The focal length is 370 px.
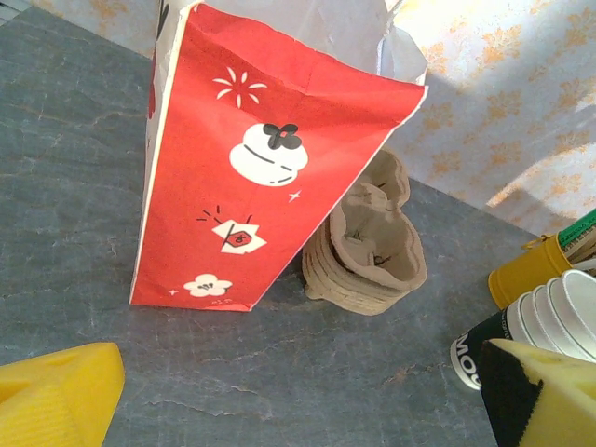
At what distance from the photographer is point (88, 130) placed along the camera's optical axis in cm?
39.8

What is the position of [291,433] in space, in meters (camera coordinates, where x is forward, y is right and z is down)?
(0.311, -0.001, 0.179)

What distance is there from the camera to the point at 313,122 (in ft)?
0.575

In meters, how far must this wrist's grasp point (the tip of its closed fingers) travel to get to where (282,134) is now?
0.117

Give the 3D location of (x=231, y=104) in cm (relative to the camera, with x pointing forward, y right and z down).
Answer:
(16.4, -2.8, -5.4)

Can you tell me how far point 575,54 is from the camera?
48.3 centimetres

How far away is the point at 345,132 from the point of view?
184mm

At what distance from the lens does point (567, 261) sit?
17.69 inches

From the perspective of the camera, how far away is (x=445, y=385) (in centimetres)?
40.9

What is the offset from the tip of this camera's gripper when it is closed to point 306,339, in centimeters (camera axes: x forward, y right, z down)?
(27.5, 1.2, 8.1)

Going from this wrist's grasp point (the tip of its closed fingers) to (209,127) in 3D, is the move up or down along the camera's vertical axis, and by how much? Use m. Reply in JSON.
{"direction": "up", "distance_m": 0.080}

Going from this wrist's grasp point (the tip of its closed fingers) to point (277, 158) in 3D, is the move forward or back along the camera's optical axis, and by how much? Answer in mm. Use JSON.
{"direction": "forward", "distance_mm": 97}

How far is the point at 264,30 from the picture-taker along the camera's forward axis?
0.467 feet

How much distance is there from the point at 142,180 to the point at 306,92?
0.948ft

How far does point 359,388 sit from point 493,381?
30.3cm

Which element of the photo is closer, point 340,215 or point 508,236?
point 340,215

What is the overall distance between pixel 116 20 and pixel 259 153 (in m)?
0.461

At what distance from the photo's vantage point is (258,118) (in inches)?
6.74

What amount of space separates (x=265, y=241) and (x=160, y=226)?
0.069m

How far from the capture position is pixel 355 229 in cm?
39.7

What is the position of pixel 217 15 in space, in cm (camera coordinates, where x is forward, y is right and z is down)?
(13.6, -2.8, -7.8)

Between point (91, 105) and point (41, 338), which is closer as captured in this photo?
point (41, 338)

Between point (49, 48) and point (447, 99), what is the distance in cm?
54.0

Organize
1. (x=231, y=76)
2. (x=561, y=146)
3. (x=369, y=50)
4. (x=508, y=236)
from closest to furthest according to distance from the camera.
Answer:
(x=231, y=76)
(x=369, y=50)
(x=561, y=146)
(x=508, y=236)

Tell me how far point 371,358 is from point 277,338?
0.108 metres

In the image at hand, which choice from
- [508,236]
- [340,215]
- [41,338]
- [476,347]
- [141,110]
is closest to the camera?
[41,338]
